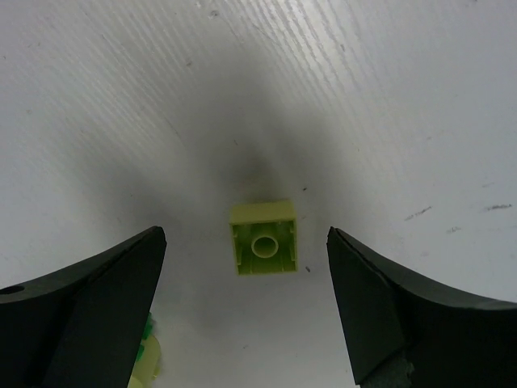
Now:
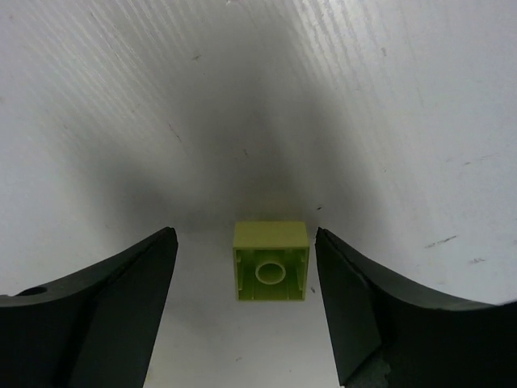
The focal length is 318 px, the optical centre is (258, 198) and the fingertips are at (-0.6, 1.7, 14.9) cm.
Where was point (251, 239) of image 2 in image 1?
[245, 215]
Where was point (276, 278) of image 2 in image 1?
[270, 251]
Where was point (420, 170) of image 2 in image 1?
[390, 148]
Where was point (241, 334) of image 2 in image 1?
[244, 317]
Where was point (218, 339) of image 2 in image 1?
[223, 324]
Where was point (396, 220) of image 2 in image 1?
[375, 196]
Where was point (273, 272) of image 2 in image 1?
[267, 246]
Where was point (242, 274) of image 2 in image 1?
[240, 249]
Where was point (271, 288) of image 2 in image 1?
[266, 261]
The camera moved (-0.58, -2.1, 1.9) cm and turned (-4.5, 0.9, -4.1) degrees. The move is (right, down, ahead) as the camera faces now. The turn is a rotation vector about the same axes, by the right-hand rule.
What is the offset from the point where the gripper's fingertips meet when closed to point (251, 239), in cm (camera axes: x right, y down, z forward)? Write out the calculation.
Same point in image 1: (245, 215)
Lens distortion: small
Without the rotation = (245, 215) rotated by (4.5, -0.9, 4.1) degrees = (240, 189)
Shift in y = 189 − 239 = -50 px
Pixels from centre = 189 − 198 = -9 px
Depth = (focal length × move down − pixels from centre × move ahead) / shift = (318 × (-2.1) − (-9) × 1.9) / (-50) = (-667.8 − (-17.1)) / (-50) = -650.7 / (-50) = 13.0 cm
Right of the camera = (x − centre x) × depth / focal length = (251 − 258) × 13.0 / 318 = -0.3 cm
Down from the camera = (y − centre y) × depth / focal length = (239 − 198) × 13.0 / 318 = 1.7 cm
Offset = (right, down, depth) − fingertips = (-0.3, 1.7, 13.0) − (-0.6, 1.7, 14.9) = (0.3, 0.0, -1.9) cm
If I closed now, would that point be between the fingertips? maybe
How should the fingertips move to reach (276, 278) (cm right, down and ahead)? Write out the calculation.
Same point in image 1: (270, 251)
Lens distortion: small
Without the rotation = (270, 251) rotated by (4.5, -0.9, 4.1) degrees = (262, 226)
Shift in y = 226 − 278 = -52 px
Pixels from centre = 226 − 198 = 28 px
Depth = (focal length × move down − pixels from centre × move ahead) / shift = (318 × (-2.1) − 28 × 1.9) / (-52) = (-667.8 − 53.2) / (-52) = -721 / (-52) = 13.9 cm
Right of the camera = (x − centre x) × depth / focal length = (276 − 258) × 13.9 / 318 = 0.8 cm
Down from the camera = (y − centre y) × depth / focal length = (278 − 198) × 13.9 / 318 = 3.5 cm
Offset = (right, down, depth) − fingertips = (0.8, 3.5, 13.9) − (-0.6, 1.7, 14.9) = (1.4, 1.8, -1.0) cm
If I closed now, would that point be between the fingertips? yes
